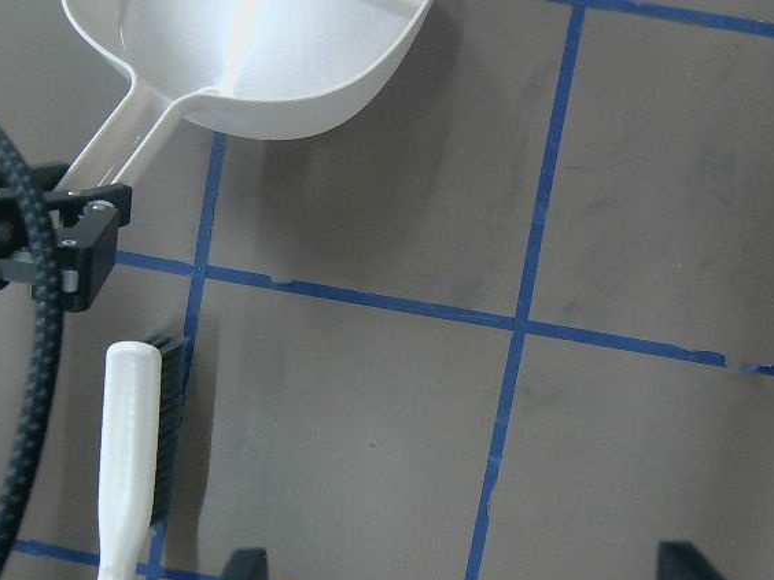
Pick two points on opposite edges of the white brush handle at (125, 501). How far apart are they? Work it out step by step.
Actual span ≈ 3.5 cm
Endpoints: (99, 499), (151, 503)
Span in the image = sqrt((151 - 99)^2 + (503 - 499)^2) = 52 px
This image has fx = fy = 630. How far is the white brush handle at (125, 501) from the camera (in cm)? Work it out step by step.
Distance = focal length * actual span / span in the image = 630 * 3.5 / 52 = 42.4 cm
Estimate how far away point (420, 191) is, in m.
0.47
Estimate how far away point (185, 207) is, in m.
0.47
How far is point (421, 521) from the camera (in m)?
0.48
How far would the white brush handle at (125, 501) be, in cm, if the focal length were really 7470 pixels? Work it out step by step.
Distance = focal length * actual span / span in the image = 7470 * 3.5 / 52 = 502.8 cm
